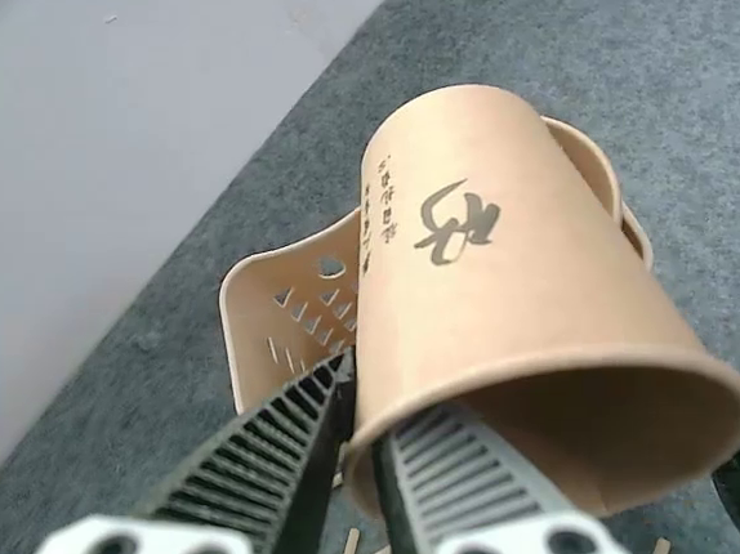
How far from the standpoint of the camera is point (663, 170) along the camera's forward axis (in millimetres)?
363

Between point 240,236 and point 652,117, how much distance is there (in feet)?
0.993

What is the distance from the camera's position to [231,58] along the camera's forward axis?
18.88 inches

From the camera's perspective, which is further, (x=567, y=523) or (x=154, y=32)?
(x=154, y=32)

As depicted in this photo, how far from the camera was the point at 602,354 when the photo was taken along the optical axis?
0.088 metres

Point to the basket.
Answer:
(277, 318)

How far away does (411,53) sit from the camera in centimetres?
45.4

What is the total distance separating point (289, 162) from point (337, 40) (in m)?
0.148

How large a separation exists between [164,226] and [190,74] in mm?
128

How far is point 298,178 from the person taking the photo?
0.460 metres

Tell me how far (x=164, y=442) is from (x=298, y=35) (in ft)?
1.149

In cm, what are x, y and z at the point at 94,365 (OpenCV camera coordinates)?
(-20.9, 6.7, 44.6)

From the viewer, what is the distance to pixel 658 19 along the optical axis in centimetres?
41.2

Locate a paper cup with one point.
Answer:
(518, 298)

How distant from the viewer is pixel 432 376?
95mm

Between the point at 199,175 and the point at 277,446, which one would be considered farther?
the point at 199,175

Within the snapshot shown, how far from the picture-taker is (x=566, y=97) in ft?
1.313

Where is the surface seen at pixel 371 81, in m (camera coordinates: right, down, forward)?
(0.002, -0.153, 0.458)
